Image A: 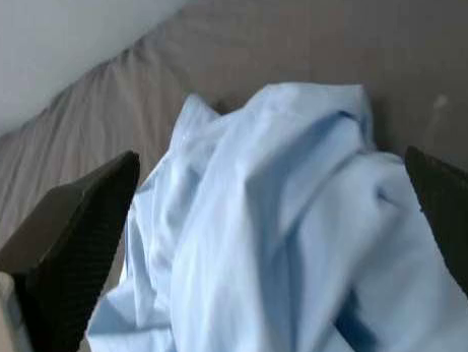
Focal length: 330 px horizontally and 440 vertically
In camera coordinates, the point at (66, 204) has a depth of 0.089 m.
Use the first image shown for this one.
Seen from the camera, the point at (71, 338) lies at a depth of 0.083 m.
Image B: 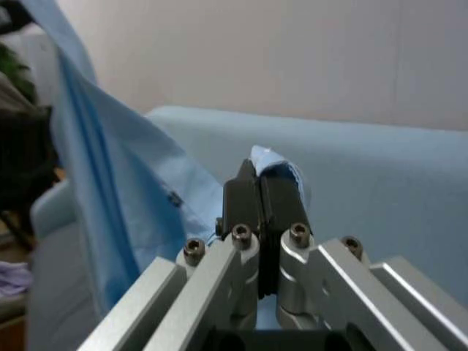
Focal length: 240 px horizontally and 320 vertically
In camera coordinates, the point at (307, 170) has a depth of 0.559 m.
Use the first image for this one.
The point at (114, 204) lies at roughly 0.103 m from the camera.
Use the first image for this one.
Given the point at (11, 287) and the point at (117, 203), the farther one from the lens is the point at (117, 203).
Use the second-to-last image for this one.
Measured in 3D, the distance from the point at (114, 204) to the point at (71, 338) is 0.031 m.
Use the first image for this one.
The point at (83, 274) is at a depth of 0.088 m.
